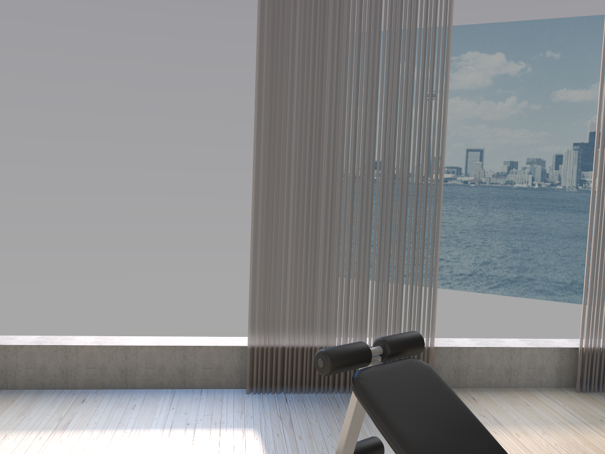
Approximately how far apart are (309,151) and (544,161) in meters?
29.7

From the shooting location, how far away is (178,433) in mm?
2754

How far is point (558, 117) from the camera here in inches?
1159

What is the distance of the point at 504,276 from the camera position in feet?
102

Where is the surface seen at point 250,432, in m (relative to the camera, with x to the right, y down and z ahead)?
(-0.26, 1.02, 2.80)

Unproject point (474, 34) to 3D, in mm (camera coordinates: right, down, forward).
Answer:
(9339, -10468, 30764)

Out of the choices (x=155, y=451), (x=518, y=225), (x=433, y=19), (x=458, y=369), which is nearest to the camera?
(x=155, y=451)

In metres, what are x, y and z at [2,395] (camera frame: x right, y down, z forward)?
(-1.67, 0.93, 3.13)

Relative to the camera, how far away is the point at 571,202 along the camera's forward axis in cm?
2947

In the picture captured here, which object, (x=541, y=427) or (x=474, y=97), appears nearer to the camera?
(x=541, y=427)

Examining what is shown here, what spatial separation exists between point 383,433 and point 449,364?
80.4 inches

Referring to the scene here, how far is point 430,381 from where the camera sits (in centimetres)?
180

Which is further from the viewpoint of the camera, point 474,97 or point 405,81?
point 474,97

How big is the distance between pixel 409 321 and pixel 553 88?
29886 millimetres

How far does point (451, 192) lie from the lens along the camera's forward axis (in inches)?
1253

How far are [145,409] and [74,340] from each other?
0.64m

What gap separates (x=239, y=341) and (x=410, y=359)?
1737 millimetres

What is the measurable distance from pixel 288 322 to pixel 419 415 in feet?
5.46

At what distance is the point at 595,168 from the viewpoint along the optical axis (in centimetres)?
340

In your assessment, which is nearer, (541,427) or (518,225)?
(541,427)

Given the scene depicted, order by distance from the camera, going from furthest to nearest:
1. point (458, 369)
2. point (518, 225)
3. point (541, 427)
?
point (518, 225) > point (458, 369) > point (541, 427)

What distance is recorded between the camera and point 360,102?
320 cm

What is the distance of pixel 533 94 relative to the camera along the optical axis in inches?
1173
